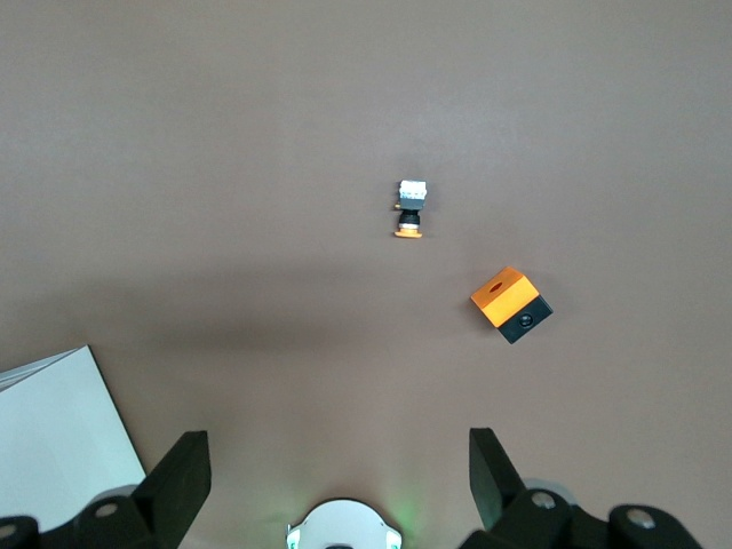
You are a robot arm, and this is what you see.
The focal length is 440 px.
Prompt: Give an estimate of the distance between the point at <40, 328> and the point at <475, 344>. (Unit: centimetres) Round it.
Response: 66 cm

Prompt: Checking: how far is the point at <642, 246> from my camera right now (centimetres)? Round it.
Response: 62 cm

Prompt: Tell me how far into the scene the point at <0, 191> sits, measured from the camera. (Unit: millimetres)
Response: 623 mm

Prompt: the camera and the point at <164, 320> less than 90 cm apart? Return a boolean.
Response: true

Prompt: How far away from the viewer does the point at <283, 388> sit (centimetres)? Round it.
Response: 68 cm

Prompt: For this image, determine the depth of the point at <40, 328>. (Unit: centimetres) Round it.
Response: 66 cm

